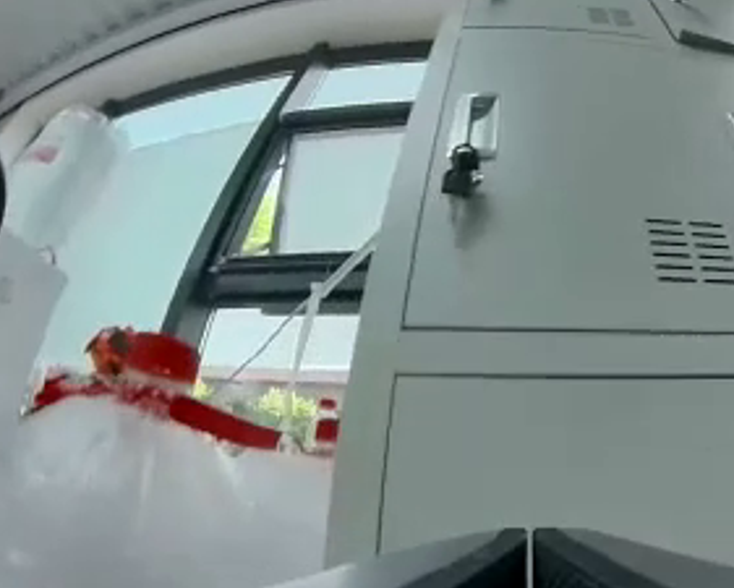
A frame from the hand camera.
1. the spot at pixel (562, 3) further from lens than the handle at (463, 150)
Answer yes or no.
yes
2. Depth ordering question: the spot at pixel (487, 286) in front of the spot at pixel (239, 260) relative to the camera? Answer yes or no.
yes
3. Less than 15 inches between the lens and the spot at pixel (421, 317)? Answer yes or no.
yes
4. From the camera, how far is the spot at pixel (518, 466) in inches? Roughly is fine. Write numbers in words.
seven inches
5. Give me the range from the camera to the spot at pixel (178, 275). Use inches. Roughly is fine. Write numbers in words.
fifty-nine inches
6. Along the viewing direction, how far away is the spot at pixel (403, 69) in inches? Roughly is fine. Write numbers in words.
seventy-eight inches
